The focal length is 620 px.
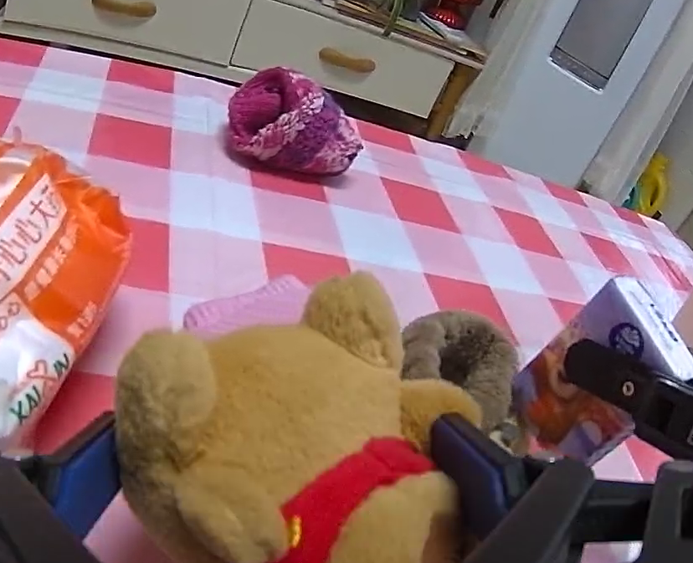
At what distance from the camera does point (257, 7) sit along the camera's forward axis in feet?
4.171

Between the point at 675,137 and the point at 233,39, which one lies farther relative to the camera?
the point at 675,137

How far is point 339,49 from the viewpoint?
54.57 inches

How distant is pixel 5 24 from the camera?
1139mm

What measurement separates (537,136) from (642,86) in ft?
1.042

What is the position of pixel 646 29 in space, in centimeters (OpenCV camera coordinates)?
(74.9, -60.8, 131.8)

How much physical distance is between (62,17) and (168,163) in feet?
3.505

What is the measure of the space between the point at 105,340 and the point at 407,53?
1338mm

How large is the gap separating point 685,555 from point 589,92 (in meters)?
1.574

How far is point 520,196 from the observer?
557mm

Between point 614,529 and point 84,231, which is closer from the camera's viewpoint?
point 614,529

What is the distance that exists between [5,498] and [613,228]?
2.082ft

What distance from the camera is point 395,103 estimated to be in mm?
1514

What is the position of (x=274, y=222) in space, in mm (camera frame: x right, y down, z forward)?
(-42, -34, 366)

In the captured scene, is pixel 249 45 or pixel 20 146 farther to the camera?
pixel 249 45

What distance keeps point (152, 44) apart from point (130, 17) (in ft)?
0.279

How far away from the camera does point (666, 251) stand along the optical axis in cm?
64.4

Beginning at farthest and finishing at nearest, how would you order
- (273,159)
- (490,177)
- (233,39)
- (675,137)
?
1. (675,137)
2. (233,39)
3. (490,177)
4. (273,159)

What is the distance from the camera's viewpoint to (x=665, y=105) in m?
1.417

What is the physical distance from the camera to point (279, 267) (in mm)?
337

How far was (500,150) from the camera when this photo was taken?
1.570 m

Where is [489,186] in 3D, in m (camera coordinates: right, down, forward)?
(0.127, -0.083, 0.540)

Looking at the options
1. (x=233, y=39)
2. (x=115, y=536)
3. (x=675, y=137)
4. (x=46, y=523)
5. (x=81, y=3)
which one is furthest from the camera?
(x=675, y=137)
